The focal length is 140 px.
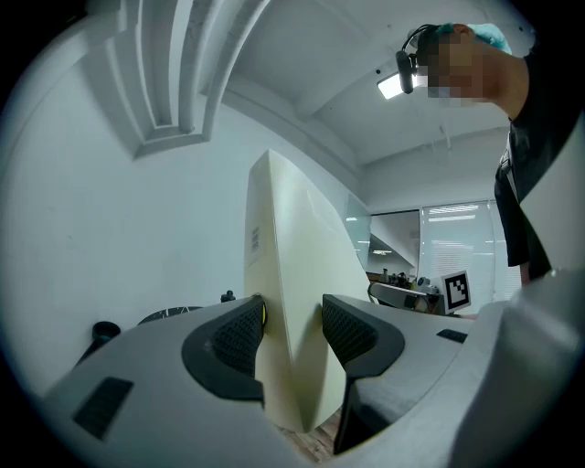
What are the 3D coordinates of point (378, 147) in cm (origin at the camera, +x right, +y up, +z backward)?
(172.9, 168.7, -230.6)

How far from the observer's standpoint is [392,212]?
212.9cm

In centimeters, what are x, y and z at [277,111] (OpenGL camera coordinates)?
(-24.6, 180.2, -169.5)

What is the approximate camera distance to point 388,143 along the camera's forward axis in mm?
2120

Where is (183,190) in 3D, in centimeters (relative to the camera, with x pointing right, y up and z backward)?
(-94.3, 34.1, -97.4)

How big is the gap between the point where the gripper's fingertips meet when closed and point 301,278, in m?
0.01

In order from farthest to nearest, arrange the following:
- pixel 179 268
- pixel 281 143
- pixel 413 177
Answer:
pixel 413 177, pixel 281 143, pixel 179 268

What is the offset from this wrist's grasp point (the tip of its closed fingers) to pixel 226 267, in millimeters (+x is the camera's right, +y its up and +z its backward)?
(-610, -277, -1031)

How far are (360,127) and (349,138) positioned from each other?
1.126ft

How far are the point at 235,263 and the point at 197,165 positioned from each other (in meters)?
0.97

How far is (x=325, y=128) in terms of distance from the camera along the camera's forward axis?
226.7 centimetres

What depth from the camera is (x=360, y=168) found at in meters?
2.79

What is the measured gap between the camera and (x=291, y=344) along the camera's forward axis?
3.20 inches

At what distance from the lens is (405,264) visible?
4.65m

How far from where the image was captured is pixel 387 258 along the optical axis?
502.6 cm

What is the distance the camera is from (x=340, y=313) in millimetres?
81

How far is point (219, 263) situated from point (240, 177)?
0.84 metres

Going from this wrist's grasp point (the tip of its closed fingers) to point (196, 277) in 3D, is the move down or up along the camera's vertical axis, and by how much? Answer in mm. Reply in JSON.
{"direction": "down", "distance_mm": 341}

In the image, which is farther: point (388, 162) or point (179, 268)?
point (388, 162)

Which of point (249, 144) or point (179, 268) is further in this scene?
point (249, 144)

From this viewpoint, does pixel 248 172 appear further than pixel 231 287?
Yes

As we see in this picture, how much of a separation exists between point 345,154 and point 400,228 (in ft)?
10.58

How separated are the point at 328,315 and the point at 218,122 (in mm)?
1815

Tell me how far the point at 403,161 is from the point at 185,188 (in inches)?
132.50

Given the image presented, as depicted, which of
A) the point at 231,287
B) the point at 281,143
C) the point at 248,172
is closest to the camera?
the point at 231,287

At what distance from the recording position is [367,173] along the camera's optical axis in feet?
9.04

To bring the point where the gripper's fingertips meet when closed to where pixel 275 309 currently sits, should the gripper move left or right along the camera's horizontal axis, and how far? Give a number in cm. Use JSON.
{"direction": "left", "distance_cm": 2.2}
